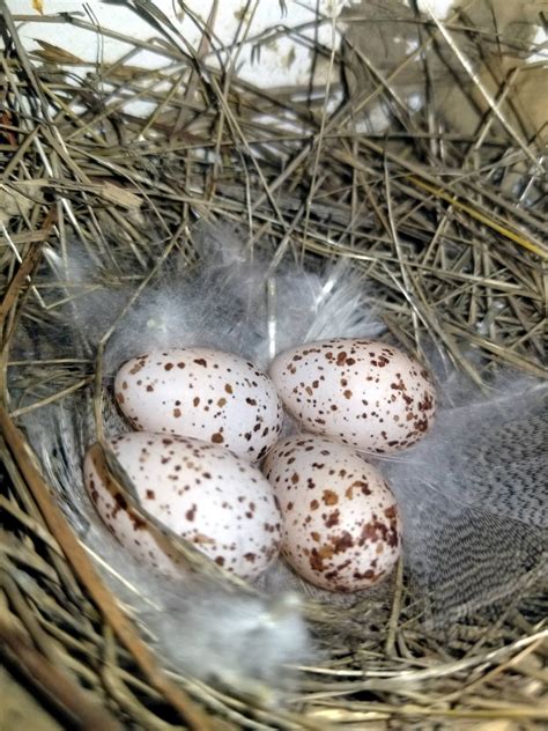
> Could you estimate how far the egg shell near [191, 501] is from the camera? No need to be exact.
11 cm
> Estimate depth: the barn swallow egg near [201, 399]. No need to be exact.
12 cm
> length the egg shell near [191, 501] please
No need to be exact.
2 cm
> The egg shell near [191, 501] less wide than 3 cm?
yes
